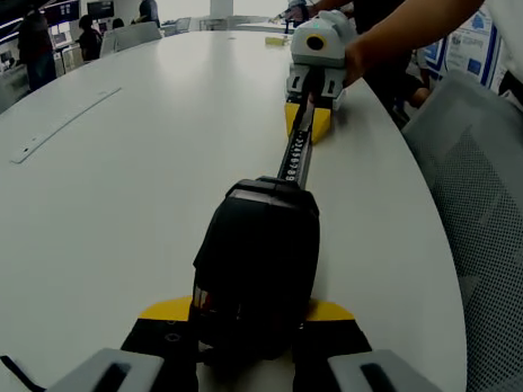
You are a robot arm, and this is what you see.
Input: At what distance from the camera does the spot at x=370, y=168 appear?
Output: About 26.1 cm
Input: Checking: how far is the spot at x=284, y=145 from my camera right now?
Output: About 27.8 cm
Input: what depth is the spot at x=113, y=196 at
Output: About 19.7 cm
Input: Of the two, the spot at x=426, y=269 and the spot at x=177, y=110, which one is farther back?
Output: The spot at x=177, y=110
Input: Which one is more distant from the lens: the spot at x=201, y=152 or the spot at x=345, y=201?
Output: The spot at x=201, y=152
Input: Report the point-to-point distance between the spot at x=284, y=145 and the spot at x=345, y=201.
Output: About 10.4 cm
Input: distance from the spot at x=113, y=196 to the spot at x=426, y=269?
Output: About 29.4 cm
